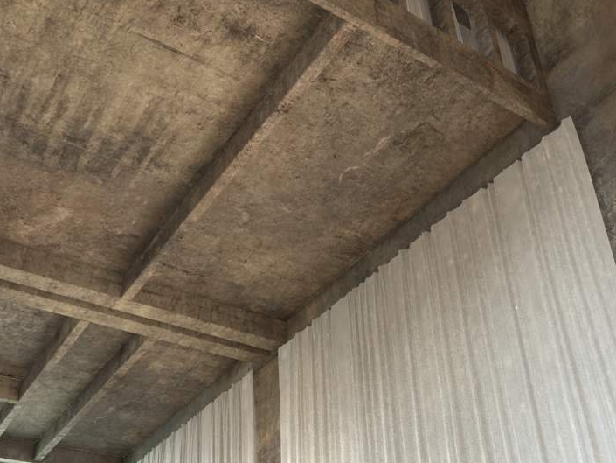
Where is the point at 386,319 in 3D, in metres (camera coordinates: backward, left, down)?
(-12.90, -1.33, 1.49)

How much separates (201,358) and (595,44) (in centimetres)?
1057

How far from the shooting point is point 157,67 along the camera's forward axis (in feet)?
35.1

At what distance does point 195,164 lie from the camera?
1223 cm

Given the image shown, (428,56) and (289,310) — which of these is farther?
(289,310)

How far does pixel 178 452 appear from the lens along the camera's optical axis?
60.7 feet

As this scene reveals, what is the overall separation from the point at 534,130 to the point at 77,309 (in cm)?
875

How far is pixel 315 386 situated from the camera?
14138 mm

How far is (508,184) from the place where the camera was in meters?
11.4

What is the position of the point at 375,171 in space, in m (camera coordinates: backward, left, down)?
(-12.52, -1.08, -0.95)

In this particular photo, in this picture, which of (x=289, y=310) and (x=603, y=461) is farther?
(x=289, y=310)

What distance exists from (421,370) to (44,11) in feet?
23.4

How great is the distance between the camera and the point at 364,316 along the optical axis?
528 inches

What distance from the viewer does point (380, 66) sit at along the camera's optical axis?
10.8m

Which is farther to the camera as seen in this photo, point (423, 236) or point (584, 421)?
point (423, 236)

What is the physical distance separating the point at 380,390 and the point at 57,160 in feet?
20.5

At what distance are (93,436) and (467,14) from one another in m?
15.1

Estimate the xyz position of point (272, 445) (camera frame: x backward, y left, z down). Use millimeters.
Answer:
(-15086, 723, 4298)

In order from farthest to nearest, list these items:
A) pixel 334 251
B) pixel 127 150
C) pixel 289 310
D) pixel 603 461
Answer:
pixel 289 310 > pixel 334 251 > pixel 127 150 > pixel 603 461

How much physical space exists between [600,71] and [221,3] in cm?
517

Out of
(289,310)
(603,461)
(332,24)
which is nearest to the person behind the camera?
(603,461)

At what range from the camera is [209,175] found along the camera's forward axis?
1208 centimetres

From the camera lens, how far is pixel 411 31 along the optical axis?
33.0 ft
